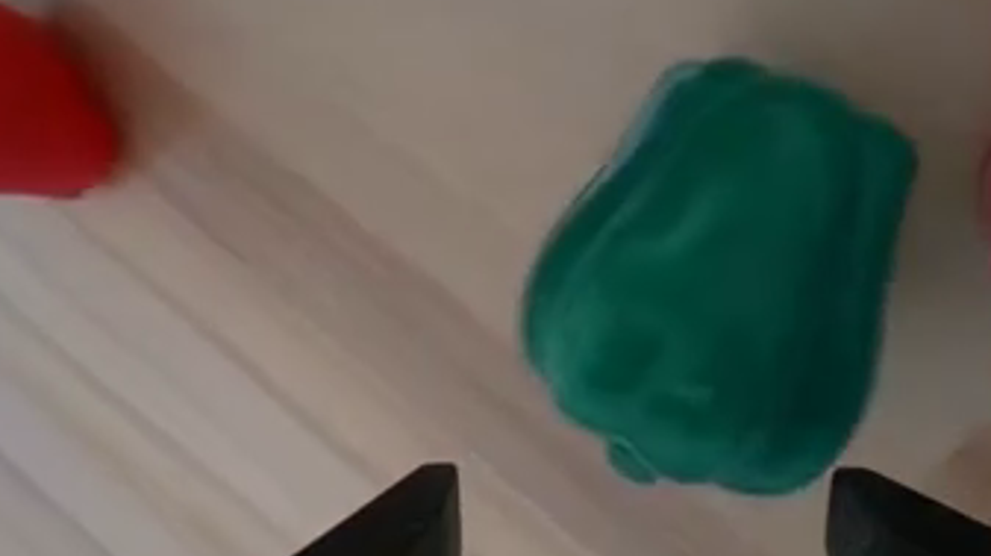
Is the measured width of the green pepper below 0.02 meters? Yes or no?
no
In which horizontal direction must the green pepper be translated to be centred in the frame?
left
